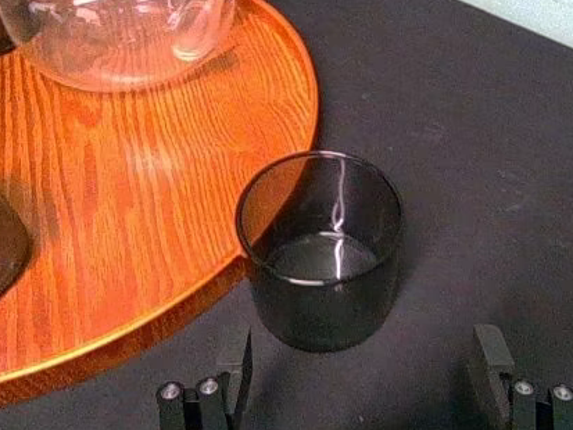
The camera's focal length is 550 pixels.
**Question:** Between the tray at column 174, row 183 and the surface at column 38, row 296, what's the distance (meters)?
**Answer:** ~0.084 m.

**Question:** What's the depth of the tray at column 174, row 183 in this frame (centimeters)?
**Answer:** ~30.0 cm.

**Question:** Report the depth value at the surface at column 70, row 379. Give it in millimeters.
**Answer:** ~236 mm.

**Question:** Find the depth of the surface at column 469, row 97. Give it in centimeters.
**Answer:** ~32.8 cm.

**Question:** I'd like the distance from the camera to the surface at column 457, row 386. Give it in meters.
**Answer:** ~0.222 m.

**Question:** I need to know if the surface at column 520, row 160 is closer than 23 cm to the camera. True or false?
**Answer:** False.

